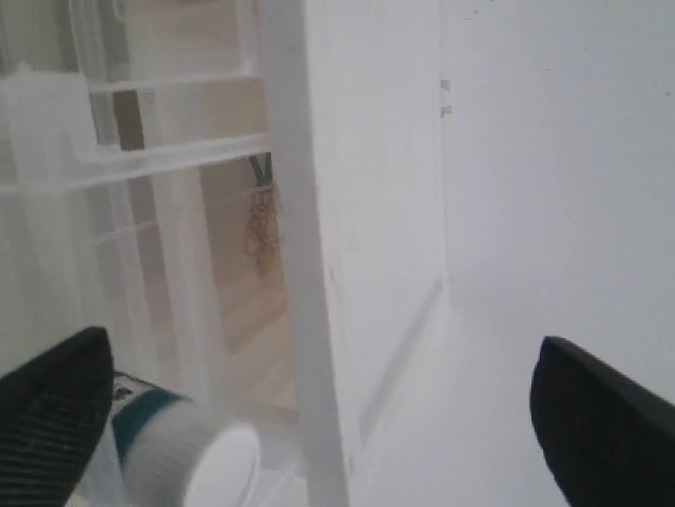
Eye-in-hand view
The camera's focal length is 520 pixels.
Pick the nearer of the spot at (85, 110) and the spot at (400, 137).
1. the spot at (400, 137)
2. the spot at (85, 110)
2. the spot at (85, 110)

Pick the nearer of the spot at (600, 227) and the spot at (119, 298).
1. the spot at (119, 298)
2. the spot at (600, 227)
1. the spot at (119, 298)

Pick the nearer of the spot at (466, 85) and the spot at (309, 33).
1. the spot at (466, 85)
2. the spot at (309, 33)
2. the spot at (309, 33)

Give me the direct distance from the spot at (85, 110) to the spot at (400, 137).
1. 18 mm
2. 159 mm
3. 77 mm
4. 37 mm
2. 159 mm

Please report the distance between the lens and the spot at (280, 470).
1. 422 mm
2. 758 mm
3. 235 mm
3. 235 mm

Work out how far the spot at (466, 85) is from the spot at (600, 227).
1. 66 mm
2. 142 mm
2. 142 mm

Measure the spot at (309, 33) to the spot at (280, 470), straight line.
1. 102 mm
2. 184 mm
2. 184 mm

